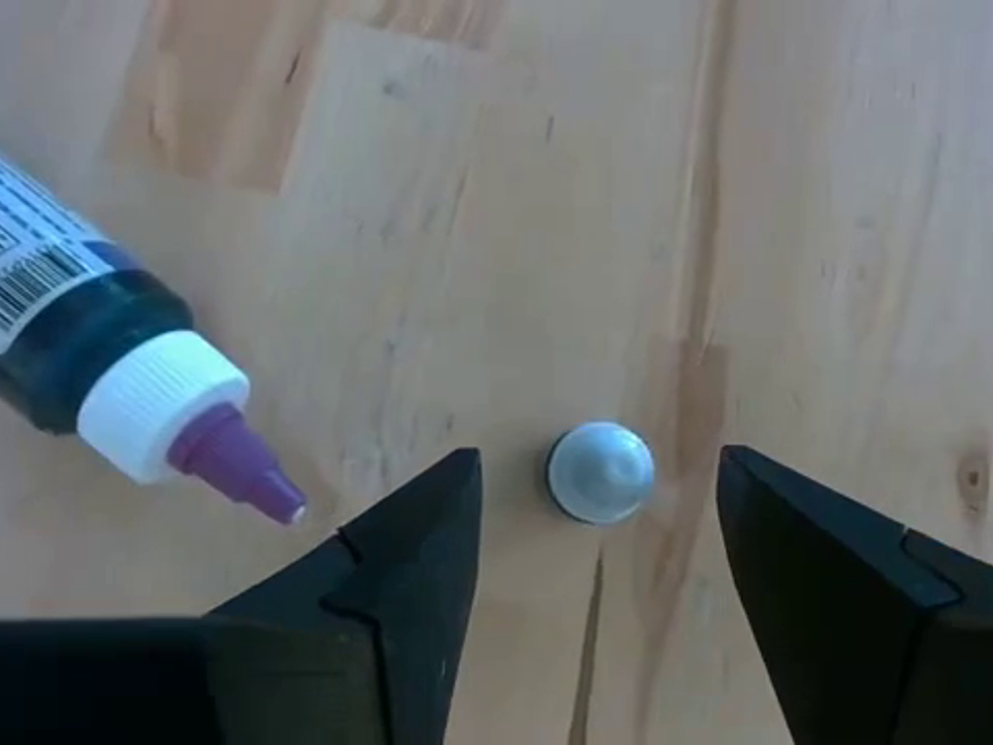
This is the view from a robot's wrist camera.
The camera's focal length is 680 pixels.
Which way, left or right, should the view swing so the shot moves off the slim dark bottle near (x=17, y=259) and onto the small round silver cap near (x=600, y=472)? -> Right.
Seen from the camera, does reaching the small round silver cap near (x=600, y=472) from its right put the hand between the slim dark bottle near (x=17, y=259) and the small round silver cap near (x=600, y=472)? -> No.
